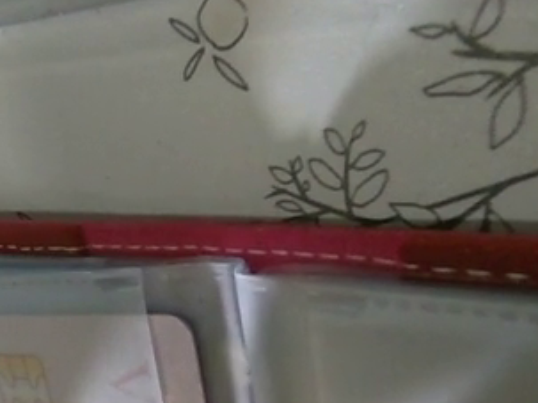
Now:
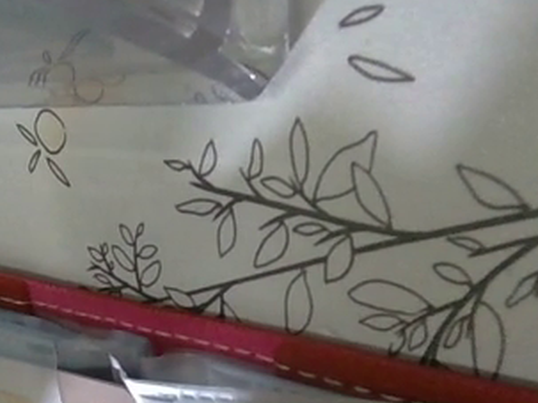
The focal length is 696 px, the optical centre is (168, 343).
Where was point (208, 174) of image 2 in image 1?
[486, 35]
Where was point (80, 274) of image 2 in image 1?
[252, 204]
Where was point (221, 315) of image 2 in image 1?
[478, 228]
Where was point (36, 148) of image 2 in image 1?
[197, 46]
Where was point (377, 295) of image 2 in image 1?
out of view
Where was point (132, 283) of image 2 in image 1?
[337, 205]
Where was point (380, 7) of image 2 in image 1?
out of view
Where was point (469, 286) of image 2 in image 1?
out of view
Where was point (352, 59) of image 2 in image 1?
out of view
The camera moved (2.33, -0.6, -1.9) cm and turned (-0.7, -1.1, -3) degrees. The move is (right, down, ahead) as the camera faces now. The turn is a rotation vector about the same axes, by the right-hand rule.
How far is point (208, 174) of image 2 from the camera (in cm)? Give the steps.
Match in image 1: (486, 35)
Lens distortion: small
Corrected for the turn = (486, 35) rotated by (0.7, 1.1, 3) degrees = (520, 40)
Disparity in x = 520 − 208 = 312 px
Pixels from centre = 520 − 168 = 352 px
Depth = (focal length × move right − pixels from centre × move ahead) / disparity = (696 × 2.33 − 352 × (-1.9)) / 312 = (1621.68 − (-668.8)) / 312 = 2290.48 / 312 = 7.3 cm
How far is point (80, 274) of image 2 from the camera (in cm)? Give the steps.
Match in image 1: (252, 204)
Lens distortion: small
Corrected for the turn = (252, 204) rotated by (0.7, 1.1, 3) degrees = (273, 200)
Disparity in x = 273 − 80 = 193 px
Pixels from centre = 273 − 168 = 105 px
Depth = (focal length × move right − pixels from centre × move ahead) / disparity = (696 × 2.33 − 105 × (-1.9)) / 193 = (1621.68 − (-199.5)) / 193 = 1821.18 / 193 = 9.4 cm
